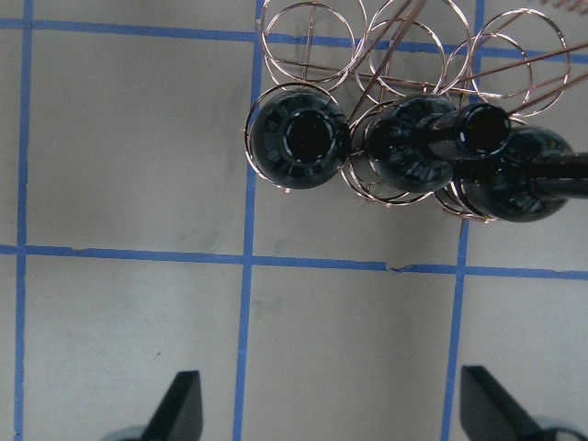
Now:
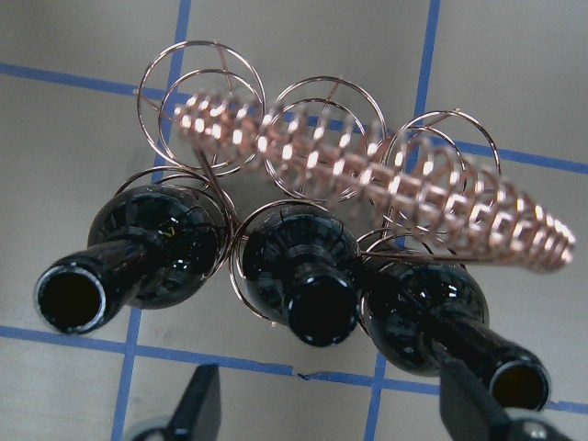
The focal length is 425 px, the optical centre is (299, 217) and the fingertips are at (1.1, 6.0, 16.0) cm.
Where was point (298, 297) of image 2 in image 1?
[469, 127]
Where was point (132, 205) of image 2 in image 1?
[280, 107]
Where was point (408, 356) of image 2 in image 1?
[511, 206]
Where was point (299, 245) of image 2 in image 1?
[423, 118]
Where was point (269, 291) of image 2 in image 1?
[400, 163]
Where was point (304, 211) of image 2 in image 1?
[415, 98]
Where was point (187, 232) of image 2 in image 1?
[330, 121]
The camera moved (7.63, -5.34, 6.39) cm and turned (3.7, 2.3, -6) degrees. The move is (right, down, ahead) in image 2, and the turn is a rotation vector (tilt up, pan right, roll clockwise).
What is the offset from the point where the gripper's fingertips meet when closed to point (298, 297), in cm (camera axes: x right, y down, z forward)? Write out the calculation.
Match in image 1: (469, 127)
Lens distortion: small
Without the rotation = (469, 127) rotated by (-3.7, -2.3, 6) degrees = (455, 173)
Disparity in x = 455 − 298 = 157 px
Pixels from centre = 455 − 299 = 156 px
Depth = (focal length × move right − pixels from centre × move ahead) ÷ disparity = (425 × 7.63 − 156 × 6.39) ÷ 157 = (3242.75 − 996.84) ÷ 157 = 2245.91 ÷ 157 = 14.3 cm
Right of the camera = (x − centre x) × depth ÷ focal length = (298 − 299) × 14.3 ÷ 425 = 0.0 cm
Down from the camera = (y − centre y) × depth ÷ focal length = (297 − 217) × 14.3 ÷ 425 = 2.7 cm
Offset = (right, down, depth) − fingertips = (0.0, 2.7, 14.3) − (1.1, 6.0, 16.0) = (-1.1, -3.3, -1.7) cm
Between the fingers? no
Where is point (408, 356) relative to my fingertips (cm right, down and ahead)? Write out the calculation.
Match in image 1: (511, 206)
Lens distortion: small
Without the rotation = (511, 206) rotated by (-3.7, -2.3, 6) degrees = (489, 254)
Disparity in y = 254 − 356 = -102 px
Pixels from centre = 254 − 217 = 37 px
Depth = (focal length × move down − pixels from centre × move ahead) ÷ disparity = (425 × (-5.34) − 37 × 6.39) ÷ (-102) = (-2269.5 − 236.43) ÷ (-102) = -2505.93 ÷ (-102) = 24.6 cm
Right of the camera = (x − centre x) × depth ÷ focal length = (408 − 299) × 24.6 ÷ 425 = 6.3 cm
Down from the camera = (y − centre y) × depth ÷ focal length = (356 − 217) × 24.6 ÷ 425 = 8.0 cm
Offset = (right, down, depth) − fingertips = (6.3, 8.0, 24.6) − (1.1, 6.0, 16.0) = (5.2, 2.0, 8.6) cm
Between the fingers? no
